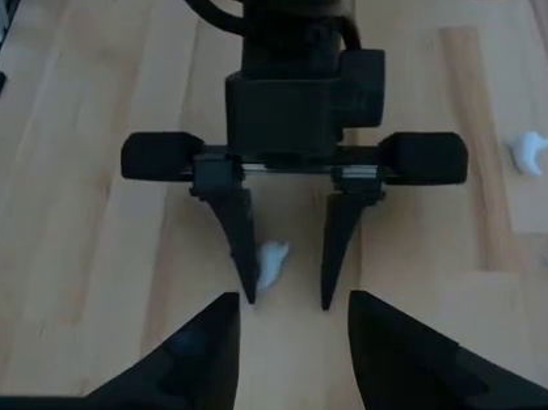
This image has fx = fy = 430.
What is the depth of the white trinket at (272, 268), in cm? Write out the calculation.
True size ≈ 2.9 cm
Opposite edges: (272, 284), (274, 241)
Size in pixels = √((274 - 272)² + (284 - 241)²) = 43 px
Distance from the camera = focal length × true size / size in pixels = 430 × 2.9 / 43 = 29.0 cm
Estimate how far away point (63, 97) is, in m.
0.368
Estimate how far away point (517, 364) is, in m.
0.236
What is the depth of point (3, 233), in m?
0.321
